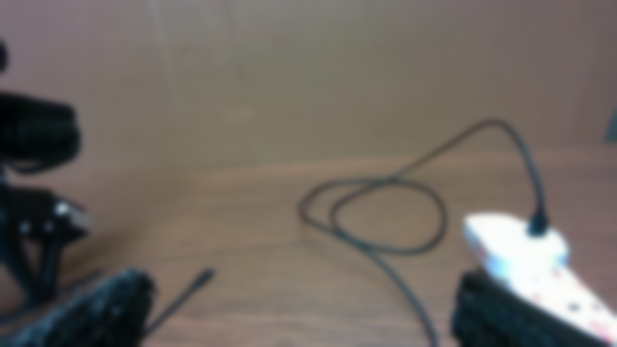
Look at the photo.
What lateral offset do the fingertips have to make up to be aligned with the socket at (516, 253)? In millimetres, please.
185 right

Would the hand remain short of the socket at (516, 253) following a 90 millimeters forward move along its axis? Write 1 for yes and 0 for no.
1

